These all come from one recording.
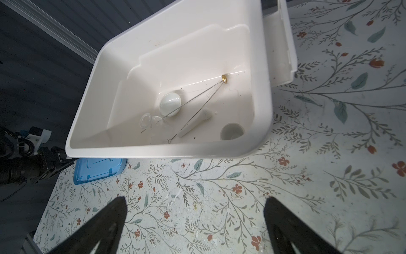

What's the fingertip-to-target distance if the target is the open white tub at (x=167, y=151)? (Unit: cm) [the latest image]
5.8 cm
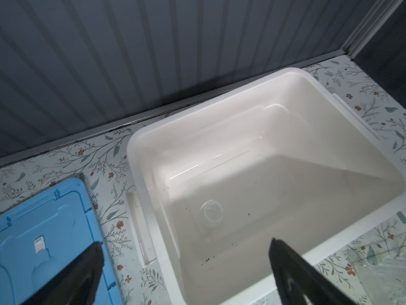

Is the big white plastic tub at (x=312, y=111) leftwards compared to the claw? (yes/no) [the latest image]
no
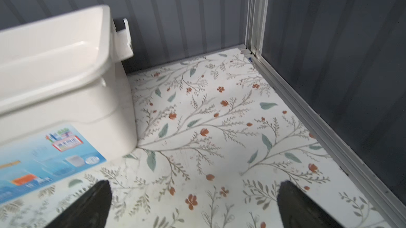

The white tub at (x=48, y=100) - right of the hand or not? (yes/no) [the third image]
no
